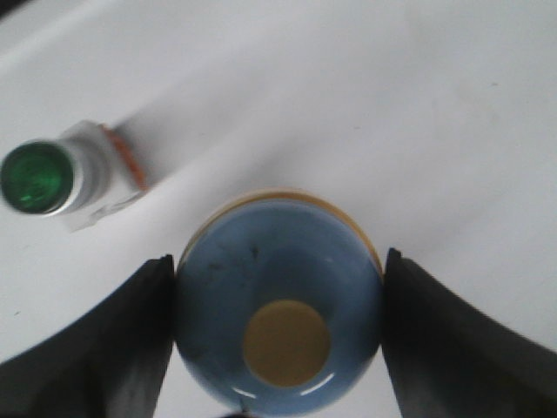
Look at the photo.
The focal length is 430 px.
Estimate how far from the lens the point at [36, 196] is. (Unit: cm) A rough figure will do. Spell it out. fourteen centimetres
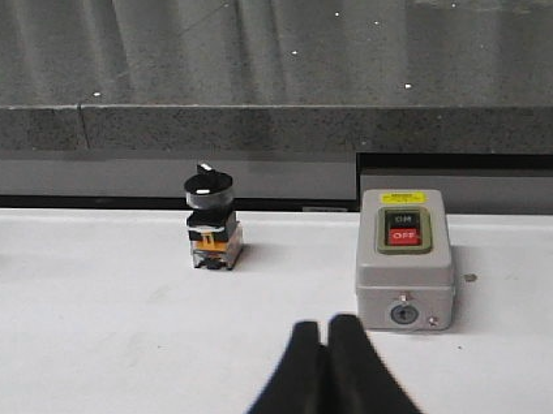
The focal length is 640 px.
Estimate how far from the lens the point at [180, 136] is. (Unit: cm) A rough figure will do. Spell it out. fifty-two centimetres
